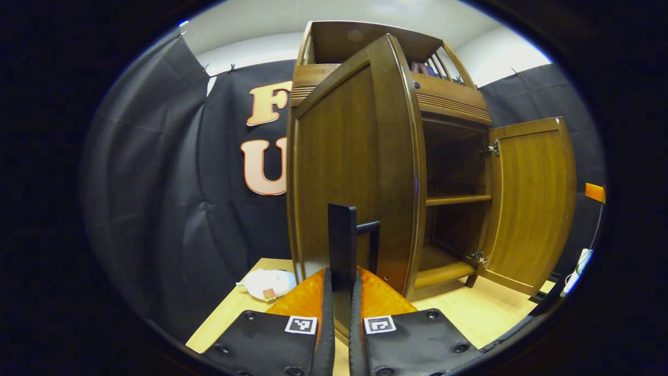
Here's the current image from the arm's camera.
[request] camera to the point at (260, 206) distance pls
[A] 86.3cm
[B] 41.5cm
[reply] [A]
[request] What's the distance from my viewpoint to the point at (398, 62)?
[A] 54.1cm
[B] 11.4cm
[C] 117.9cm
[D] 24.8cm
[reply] [B]
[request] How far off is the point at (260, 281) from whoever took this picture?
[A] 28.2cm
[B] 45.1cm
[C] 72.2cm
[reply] [B]
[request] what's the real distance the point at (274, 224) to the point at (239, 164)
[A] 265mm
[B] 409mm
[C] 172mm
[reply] [B]
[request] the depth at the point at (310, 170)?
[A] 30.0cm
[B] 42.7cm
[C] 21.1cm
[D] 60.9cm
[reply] [A]
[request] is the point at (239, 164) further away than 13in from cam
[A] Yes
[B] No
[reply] [A]
